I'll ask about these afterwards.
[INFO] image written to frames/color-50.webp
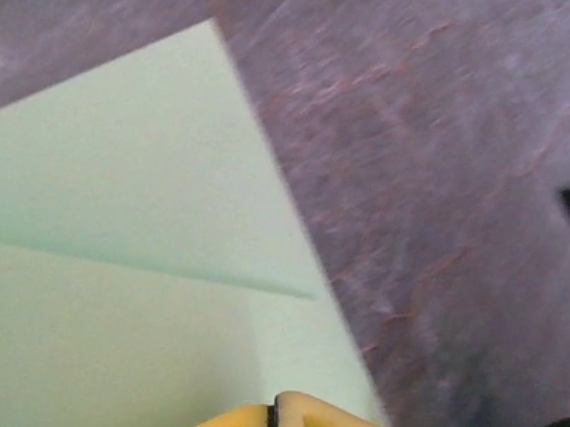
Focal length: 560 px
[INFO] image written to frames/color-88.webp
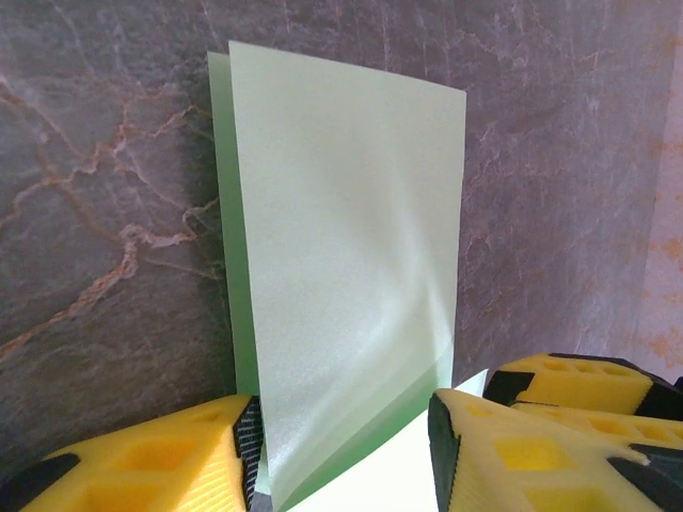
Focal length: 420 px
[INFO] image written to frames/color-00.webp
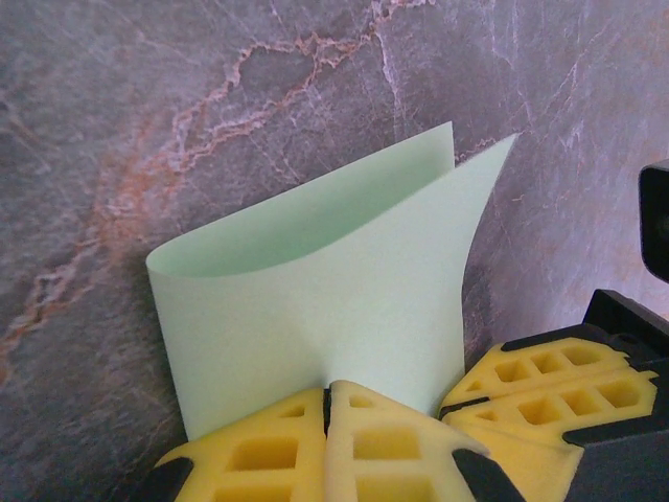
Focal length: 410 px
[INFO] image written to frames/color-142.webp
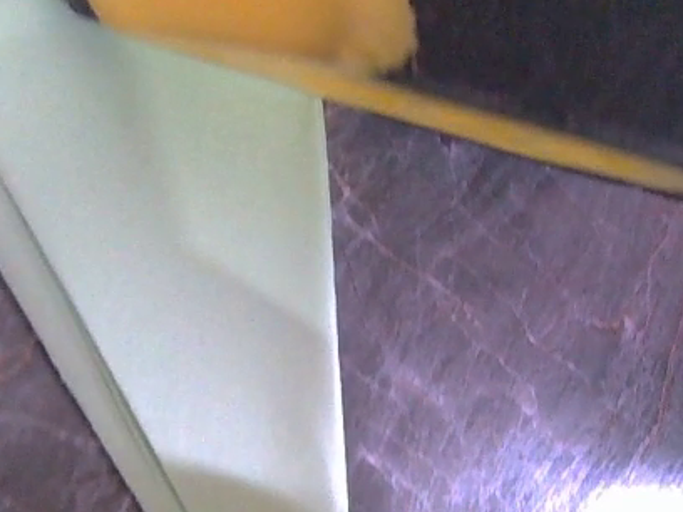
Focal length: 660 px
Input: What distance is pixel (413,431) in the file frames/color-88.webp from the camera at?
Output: Approximately 15.9 centimetres
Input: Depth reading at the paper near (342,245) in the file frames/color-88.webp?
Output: Approximately 10.3 centimetres
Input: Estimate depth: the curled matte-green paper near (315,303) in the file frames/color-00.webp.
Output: Approximately 8.6 centimetres
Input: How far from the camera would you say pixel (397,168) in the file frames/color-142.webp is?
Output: Approximately 9.7 centimetres
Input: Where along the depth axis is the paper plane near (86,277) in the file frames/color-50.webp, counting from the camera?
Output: Approximately 9.2 centimetres
